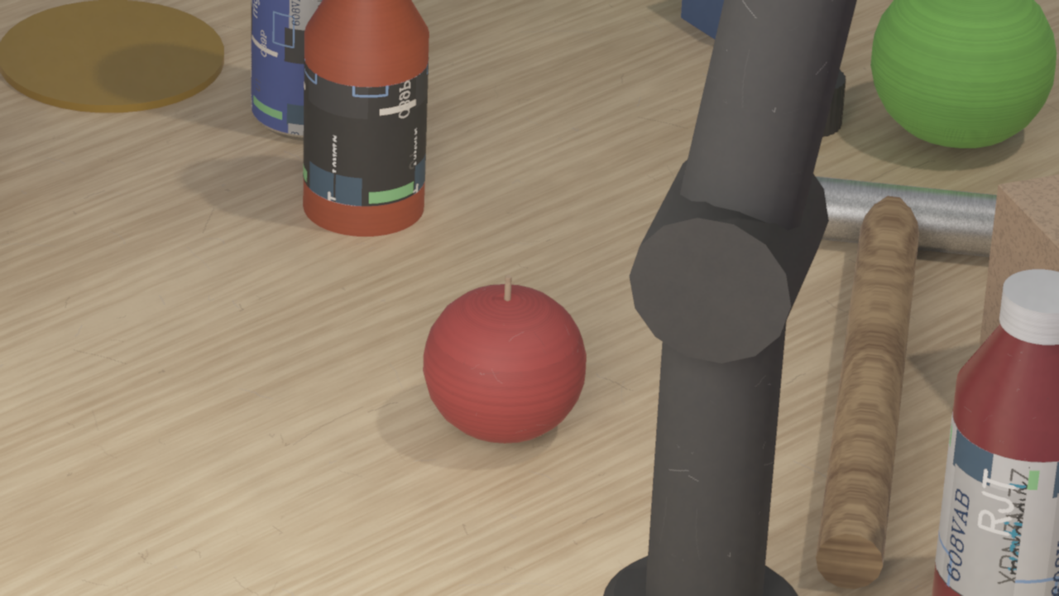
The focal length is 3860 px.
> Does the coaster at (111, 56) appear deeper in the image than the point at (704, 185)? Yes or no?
yes
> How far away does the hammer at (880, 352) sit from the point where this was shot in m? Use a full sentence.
The camera sees the hammer at (880, 352) at a depth of 1.53 metres.
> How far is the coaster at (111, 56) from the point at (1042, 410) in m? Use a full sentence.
The estimated distance from the point at (1042, 410) to the coaster at (111, 56) is 0.57 metres.
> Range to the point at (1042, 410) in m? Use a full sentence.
The point at (1042, 410) lies at roughly 1.36 metres from the camera.
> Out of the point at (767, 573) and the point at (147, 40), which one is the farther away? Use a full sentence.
Comparing the point at (767, 573) with the point at (147, 40), the object at greater depth is the point at (147, 40).
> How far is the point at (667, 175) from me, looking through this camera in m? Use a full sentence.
Judging by eye, the point at (667, 175) is 1.70 metres from the camera.
